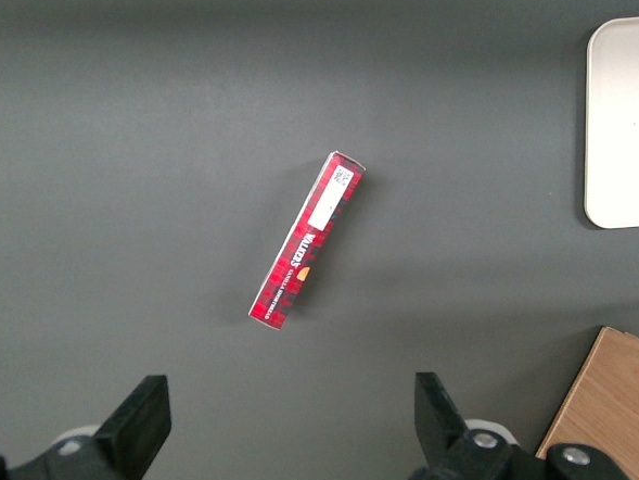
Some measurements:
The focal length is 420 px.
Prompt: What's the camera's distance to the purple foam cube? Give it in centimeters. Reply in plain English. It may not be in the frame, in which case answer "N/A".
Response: N/A

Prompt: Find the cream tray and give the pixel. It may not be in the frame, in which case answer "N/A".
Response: [627, 115]

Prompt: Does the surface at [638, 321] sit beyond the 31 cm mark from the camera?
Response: Yes.

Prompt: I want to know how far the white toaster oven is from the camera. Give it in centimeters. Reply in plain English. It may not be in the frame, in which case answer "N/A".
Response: N/A

